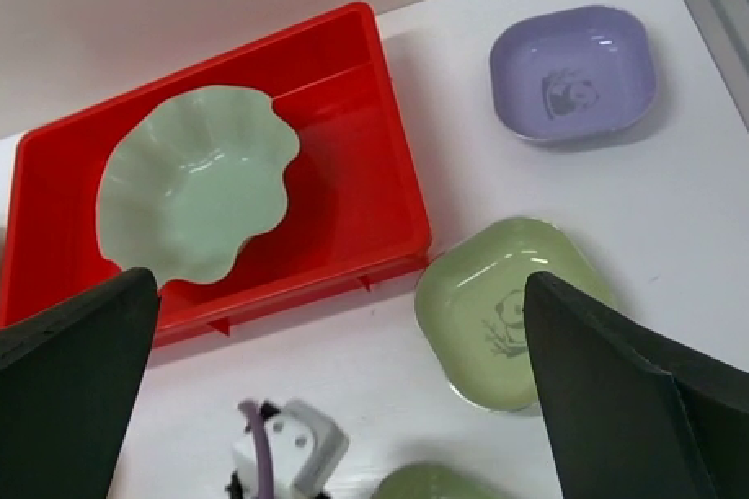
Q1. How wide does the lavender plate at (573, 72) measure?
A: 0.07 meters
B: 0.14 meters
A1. B

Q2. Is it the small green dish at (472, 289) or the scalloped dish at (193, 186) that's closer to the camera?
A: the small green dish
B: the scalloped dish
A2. A

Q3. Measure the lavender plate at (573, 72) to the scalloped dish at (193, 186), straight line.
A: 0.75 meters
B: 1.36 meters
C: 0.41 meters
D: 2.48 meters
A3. C

